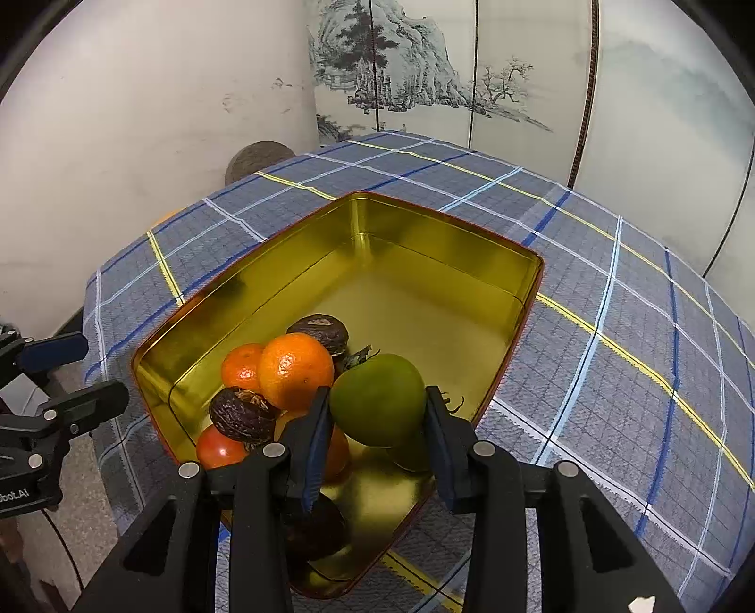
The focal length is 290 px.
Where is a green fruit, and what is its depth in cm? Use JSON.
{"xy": [377, 398], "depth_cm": 9.7}
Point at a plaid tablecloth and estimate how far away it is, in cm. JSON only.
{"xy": [613, 339], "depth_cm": 18.7}
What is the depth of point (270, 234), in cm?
29.9
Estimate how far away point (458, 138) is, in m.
0.967
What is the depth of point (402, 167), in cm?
41.8
